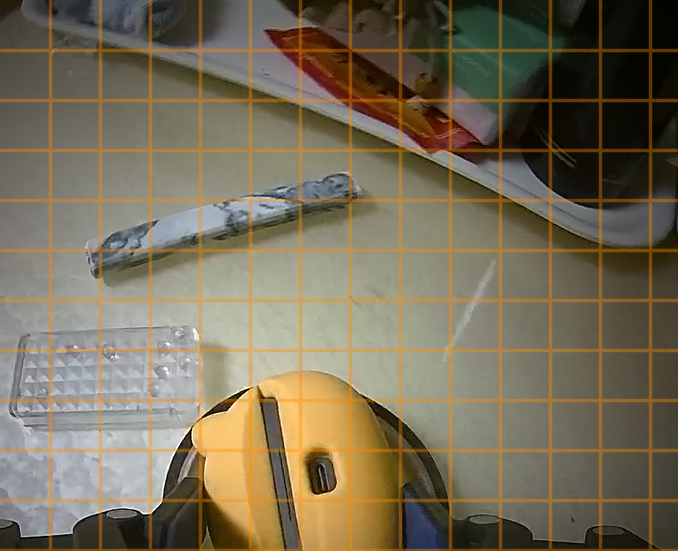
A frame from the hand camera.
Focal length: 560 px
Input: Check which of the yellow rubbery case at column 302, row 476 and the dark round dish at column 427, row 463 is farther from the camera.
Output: dark round dish
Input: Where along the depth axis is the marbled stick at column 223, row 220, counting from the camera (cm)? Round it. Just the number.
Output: 22
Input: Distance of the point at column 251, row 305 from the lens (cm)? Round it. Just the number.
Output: 21
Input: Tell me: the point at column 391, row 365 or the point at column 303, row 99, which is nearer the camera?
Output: point at column 391, row 365
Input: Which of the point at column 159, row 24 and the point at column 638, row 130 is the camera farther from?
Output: point at column 159, row 24
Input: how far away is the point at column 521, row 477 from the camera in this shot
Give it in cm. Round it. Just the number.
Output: 19
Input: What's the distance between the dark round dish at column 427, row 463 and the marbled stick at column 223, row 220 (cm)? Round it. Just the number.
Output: 12
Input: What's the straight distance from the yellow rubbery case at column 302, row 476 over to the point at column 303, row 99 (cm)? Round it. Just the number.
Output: 20
